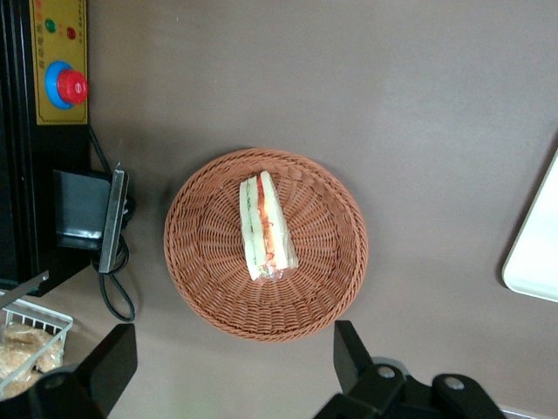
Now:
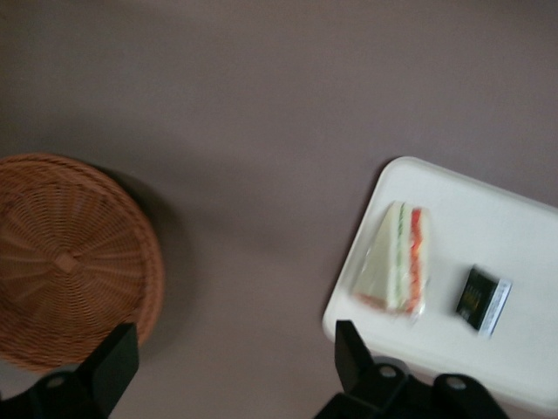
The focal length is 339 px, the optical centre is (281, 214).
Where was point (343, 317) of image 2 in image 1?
[519, 270]
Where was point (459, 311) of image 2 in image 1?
out of view
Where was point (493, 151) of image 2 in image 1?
out of view
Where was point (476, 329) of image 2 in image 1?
out of view
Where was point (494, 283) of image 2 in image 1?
out of view
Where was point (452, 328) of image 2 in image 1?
out of view
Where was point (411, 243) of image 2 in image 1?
out of view
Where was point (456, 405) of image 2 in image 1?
on the gripper
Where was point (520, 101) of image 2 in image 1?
out of view
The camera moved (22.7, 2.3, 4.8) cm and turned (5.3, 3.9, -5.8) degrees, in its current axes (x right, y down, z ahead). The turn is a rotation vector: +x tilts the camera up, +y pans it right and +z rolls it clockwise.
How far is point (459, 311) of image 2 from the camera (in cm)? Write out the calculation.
In image 1: out of view, so can't triangulate
Depth by eye ≈ 45.4 cm
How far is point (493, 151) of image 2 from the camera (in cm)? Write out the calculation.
In image 1: out of view, so can't triangulate
Depth by eye ≈ 42.3 cm
